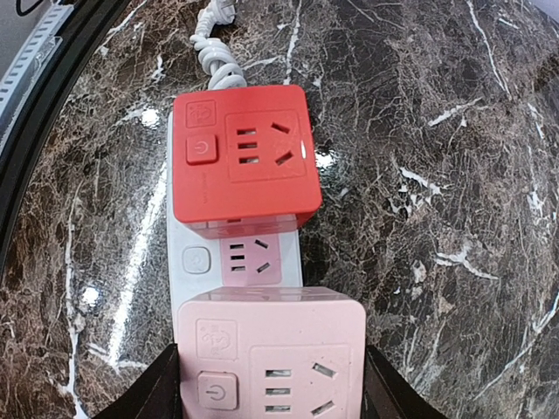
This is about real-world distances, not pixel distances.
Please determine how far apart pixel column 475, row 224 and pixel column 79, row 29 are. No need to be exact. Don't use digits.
Four hundred thirty-two millimetres.
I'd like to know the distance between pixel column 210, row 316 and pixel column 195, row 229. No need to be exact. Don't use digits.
Fifty-three millimetres.
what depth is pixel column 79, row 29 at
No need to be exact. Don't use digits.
Two hundred thirty-nine millimetres.
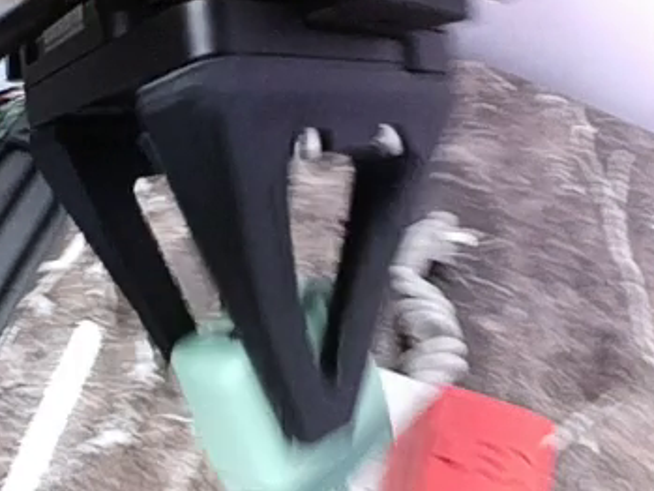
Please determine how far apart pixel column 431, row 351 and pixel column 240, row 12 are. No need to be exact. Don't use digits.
Three hundred nine millimetres.
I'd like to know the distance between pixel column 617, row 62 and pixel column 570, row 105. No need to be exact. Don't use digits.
Ninety-one millimetres.
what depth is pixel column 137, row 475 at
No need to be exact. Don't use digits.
Three hundred four millimetres.
